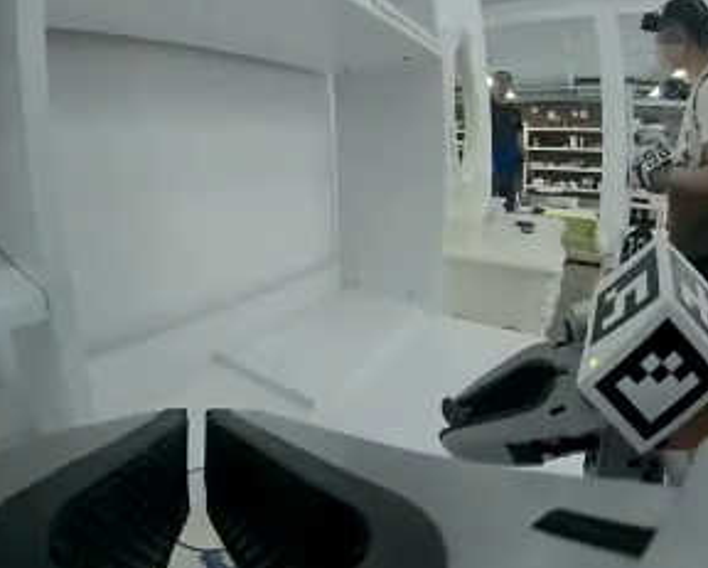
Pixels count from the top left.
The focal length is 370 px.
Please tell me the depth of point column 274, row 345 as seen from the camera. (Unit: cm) About 61.3 centimeters.
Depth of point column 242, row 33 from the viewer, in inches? About 16.2 inches.
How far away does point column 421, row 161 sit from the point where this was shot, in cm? About 73.1 centimeters.
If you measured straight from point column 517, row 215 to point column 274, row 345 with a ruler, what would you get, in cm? About 167.9 centimeters.
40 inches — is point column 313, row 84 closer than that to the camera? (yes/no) Yes.
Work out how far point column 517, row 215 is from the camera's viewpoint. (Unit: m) About 1.933 meters.
